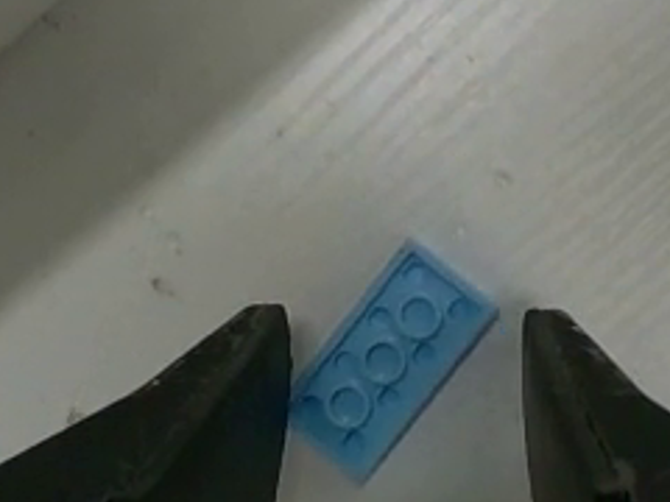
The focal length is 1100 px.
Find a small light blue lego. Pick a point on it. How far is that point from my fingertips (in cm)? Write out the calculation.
Where the fingertips would meet: at (418, 335), depth ≈ 14.9 cm
Small light blue lego: at (420, 313), depth ≈ 15.4 cm
Ahead = object depth − fingertip depth = 15.4 − 14.9 = 0.5 cm
Right of the fingertips ≈ 0.0 cm
Down from the fingertips ≈ -0.3 cm
Straight-line distance = √(ahead² + right² + down²) = √(0.5² + 0.0² + (-0.3)²) = 0.6 cm
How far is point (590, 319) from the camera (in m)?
0.154
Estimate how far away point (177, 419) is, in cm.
10.1
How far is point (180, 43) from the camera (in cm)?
16.0
